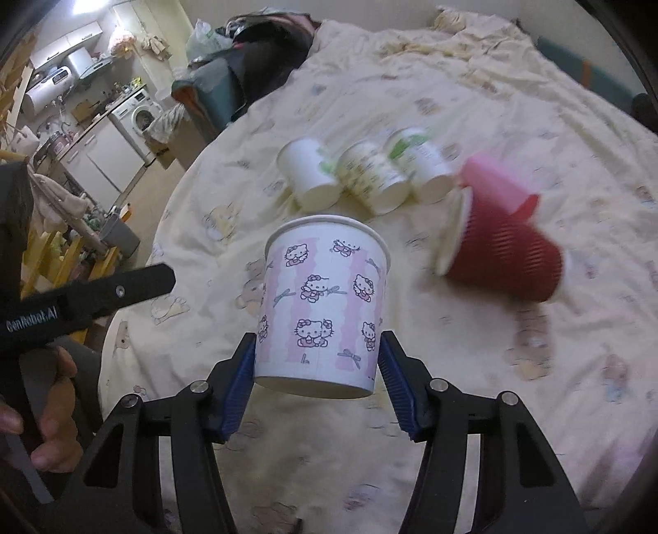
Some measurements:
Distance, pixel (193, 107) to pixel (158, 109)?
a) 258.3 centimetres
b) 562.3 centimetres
a
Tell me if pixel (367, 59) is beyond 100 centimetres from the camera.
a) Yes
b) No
b
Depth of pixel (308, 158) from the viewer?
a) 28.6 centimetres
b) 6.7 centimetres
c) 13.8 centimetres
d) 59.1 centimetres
a
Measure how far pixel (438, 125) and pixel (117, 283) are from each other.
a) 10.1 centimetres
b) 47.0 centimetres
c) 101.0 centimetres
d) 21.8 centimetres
b
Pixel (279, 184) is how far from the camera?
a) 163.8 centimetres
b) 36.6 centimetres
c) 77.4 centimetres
b
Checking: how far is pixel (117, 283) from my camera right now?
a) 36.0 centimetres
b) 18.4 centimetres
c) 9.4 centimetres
c
